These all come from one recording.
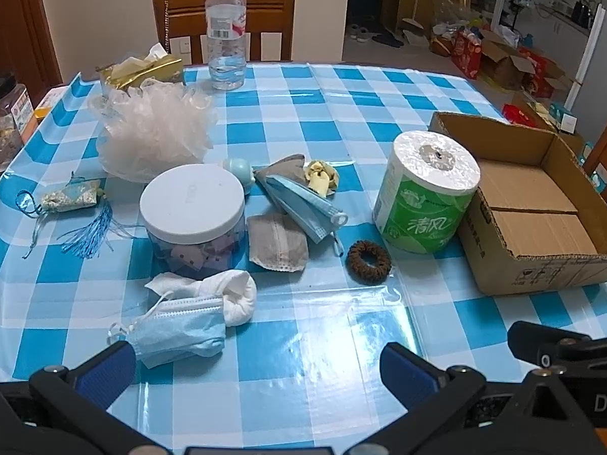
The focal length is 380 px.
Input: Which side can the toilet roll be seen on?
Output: right
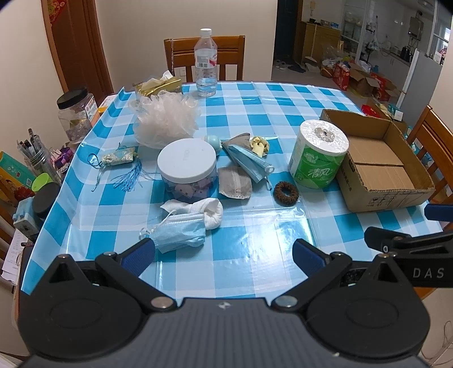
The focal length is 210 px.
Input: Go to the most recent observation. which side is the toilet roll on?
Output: right
